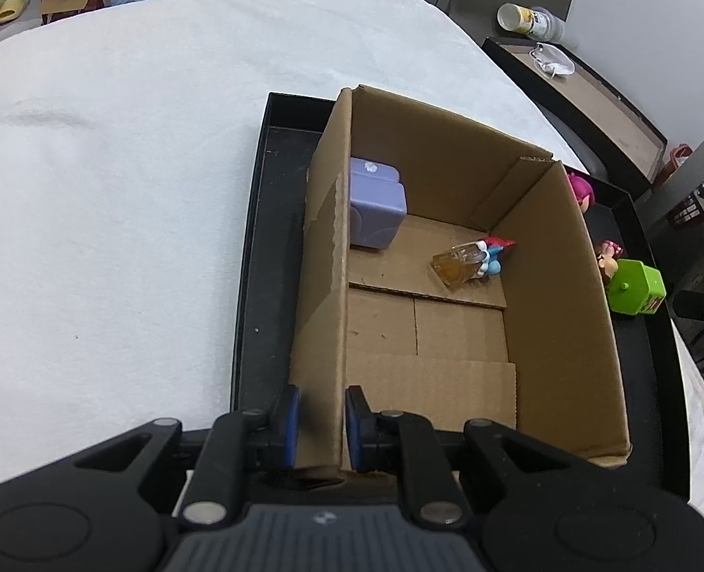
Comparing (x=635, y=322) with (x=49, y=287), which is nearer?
(x=49, y=287)

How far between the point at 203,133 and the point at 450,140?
0.621 ft

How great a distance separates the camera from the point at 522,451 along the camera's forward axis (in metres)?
0.08

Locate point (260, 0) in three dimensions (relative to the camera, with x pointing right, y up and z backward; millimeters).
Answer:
(-112, 375, -422)

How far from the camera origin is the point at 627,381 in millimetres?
311

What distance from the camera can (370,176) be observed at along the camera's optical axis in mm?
242

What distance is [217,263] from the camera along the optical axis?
0.797 feet

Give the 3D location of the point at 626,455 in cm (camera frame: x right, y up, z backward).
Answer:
(13.9, -8.2, -15.5)

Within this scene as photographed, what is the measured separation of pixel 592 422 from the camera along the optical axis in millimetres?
184

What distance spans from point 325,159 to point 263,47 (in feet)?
0.82

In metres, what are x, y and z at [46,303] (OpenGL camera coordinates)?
(-0.186, -0.009, -0.196)

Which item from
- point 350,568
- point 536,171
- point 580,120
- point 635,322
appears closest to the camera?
point 350,568

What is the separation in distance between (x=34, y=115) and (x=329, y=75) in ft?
0.95

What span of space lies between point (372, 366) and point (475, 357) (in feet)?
0.26

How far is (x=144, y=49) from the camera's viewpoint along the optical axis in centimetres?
32.6

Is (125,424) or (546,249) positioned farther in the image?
(546,249)

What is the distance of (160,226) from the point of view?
0.799 feet

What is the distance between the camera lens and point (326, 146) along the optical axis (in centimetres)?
21.8

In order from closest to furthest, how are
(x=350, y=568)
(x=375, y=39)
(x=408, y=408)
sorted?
(x=350, y=568), (x=408, y=408), (x=375, y=39)

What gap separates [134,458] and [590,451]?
8.31 inches

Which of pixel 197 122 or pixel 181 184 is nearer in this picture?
pixel 181 184

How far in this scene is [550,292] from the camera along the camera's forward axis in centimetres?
23.7

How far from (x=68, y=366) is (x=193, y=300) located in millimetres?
87
